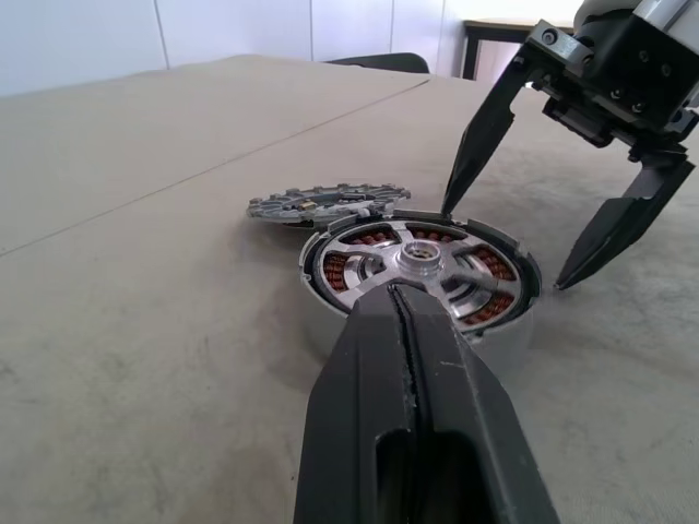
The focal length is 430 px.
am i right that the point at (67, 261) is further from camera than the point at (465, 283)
yes

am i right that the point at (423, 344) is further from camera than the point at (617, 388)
no

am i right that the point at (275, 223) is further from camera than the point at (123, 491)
yes

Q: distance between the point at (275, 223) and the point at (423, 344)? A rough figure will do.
They're about 7 inches apart.

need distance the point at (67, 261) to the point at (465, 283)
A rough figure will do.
Straight line: 8 inches.

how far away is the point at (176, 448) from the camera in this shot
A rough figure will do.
5 inches or so.

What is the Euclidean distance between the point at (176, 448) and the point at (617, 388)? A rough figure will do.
Looks like 6 inches.

